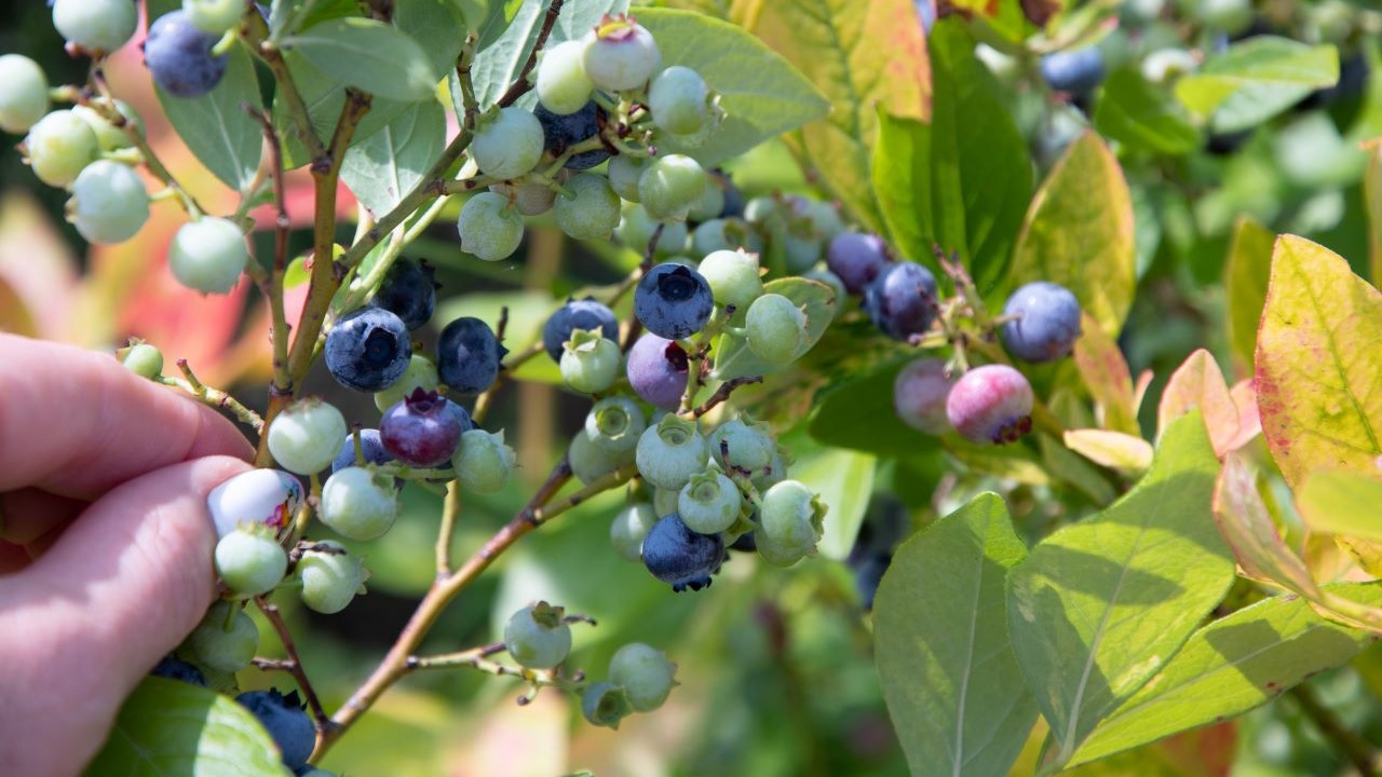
Prompt: Where along the depth axis is the blueberry seen at x=183, y=57, counting from the camera?
Response: The z-distance from the camera to the blueberry seen at x=183, y=57 is 27.1 cm.

Prompt: What's the camera depth reading for the unripe green blueberry seen at x=108, y=202?
Response: The distance between the lens and the unripe green blueberry seen at x=108, y=202 is 27.0 cm.

Prompt: What's the actual width across the blueberry seen at x=183, y=57?
Response: The blueberry seen at x=183, y=57 has a width of 1.2 cm.

Prompt: How far is the purple blueberry seen at x=991, y=406 from where the picture was taken?
Response: From the lens, the purple blueberry seen at x=991, y=406 is about 34.6 cm away.

Prompt: What is the depth value of the green leaf seen at x=1121, y=590?
Response: The green leaf seen at x=1121, y=590 appears at a camera distance of 29.8 cm.

Prompt: Looking at the yellow-green leaf seen at x=1082, y=232, how wide is it?
Response: A grasp on the yellow-green leaf seen at x=1082, y=232 requires a jaw opening of about 2.3 cm.

